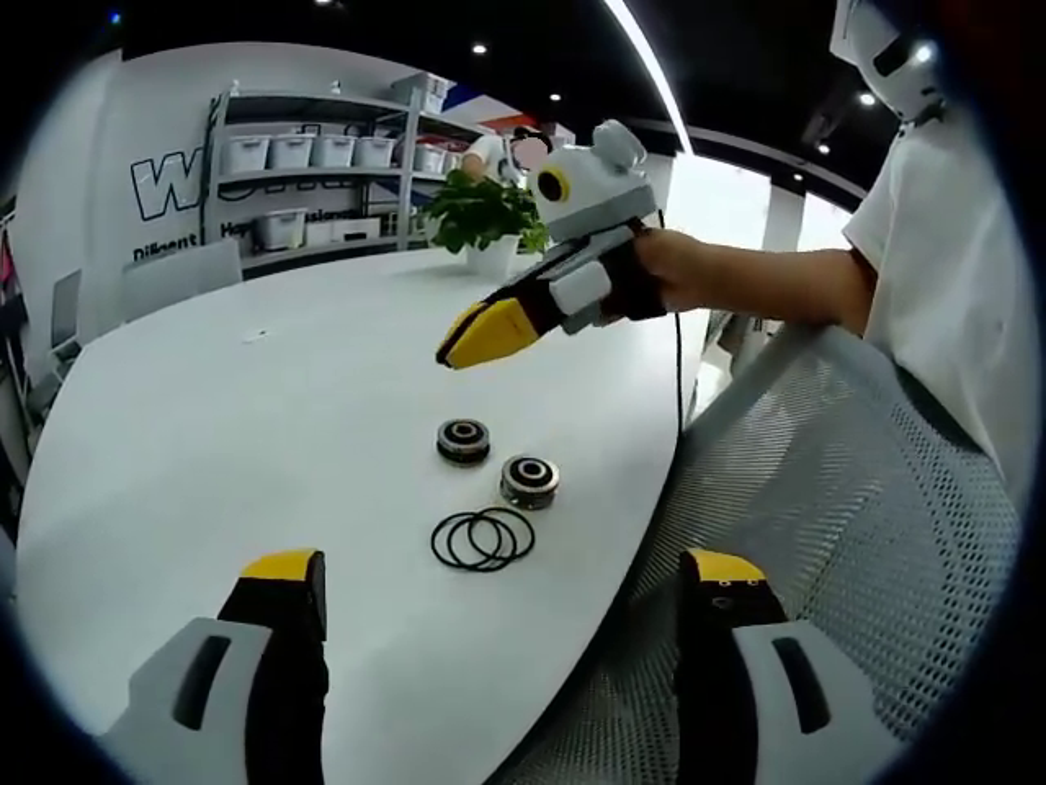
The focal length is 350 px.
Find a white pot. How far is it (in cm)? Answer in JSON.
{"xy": [492, 262], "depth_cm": 90.5}
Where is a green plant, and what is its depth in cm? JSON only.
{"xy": [478, 213], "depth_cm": 80.7}
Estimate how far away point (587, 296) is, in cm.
18.4
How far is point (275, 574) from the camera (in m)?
0.073
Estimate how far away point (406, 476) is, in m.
0.247
